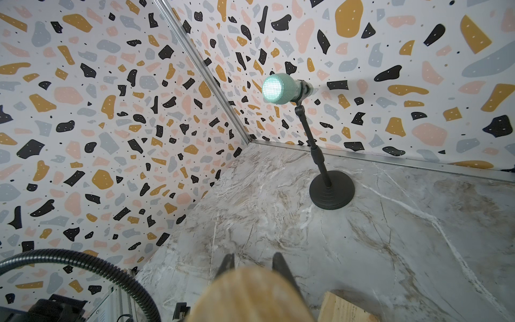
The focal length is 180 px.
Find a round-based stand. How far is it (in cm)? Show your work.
Pixel: (330, 198)
Opposite edges: (311, 197), (353, 183)
Size in the image = sqrt((353 - 311)^2 + (197 - 183)^2) = 44 px
Physical size: about 11.2 cm
Depth = focal length * physical size / size in the image = 180 * 11.2 / 44 = 45.8 cm
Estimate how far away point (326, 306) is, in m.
0.31
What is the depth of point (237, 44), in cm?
58.3
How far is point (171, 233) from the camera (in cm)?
80.2
